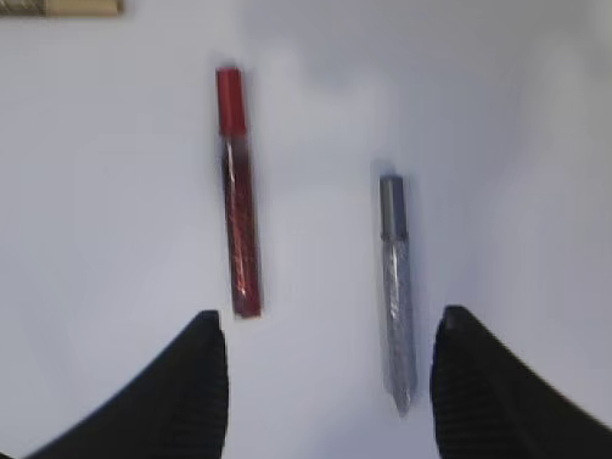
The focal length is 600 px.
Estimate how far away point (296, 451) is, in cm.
33.0
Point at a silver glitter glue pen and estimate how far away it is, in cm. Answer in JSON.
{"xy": [402, 380], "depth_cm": 31.5}
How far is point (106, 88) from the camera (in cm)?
29.7
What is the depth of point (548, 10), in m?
0.298
